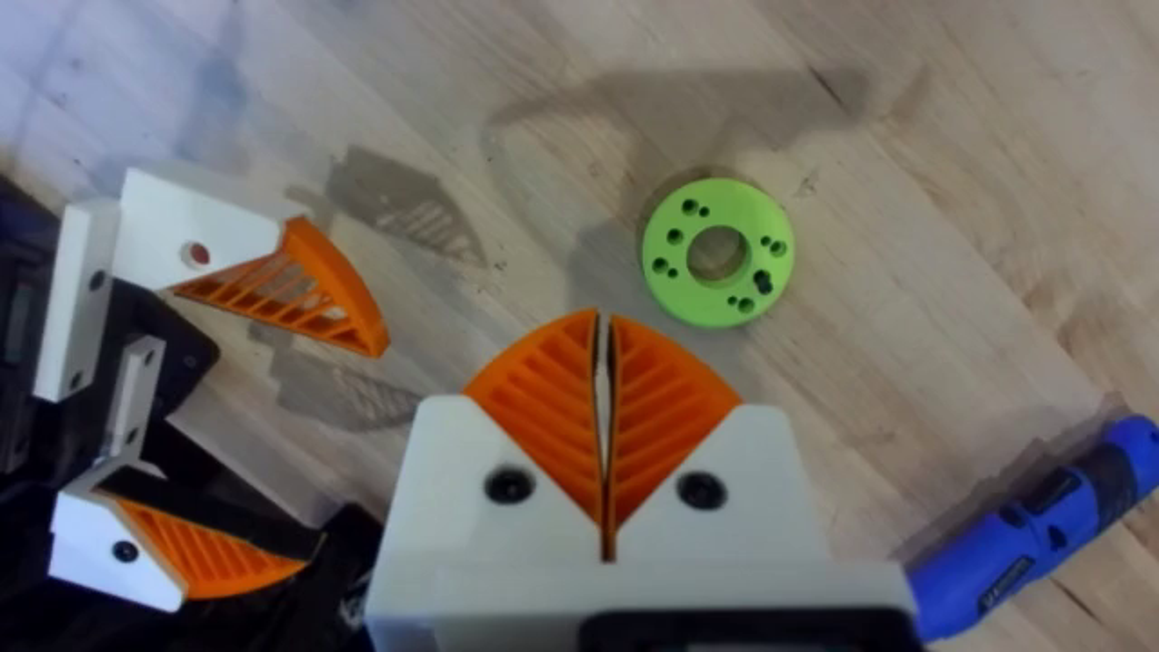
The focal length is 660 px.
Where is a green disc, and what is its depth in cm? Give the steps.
Position in the image: (714, 201)
Opposite edges: (643, 252), (794, 252)
Size in the image = 794 − 643 = 151 px
Real size ≈ 8.7 cm
Distance = focal length × real size ÷ size in the image = 660 × 8.7 ÷ 151 = 38.0 cm
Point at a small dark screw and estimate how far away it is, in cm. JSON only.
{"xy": [701, 491], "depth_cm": 12.7}
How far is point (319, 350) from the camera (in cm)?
43.6
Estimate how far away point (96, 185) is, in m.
0.409
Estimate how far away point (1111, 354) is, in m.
0.417
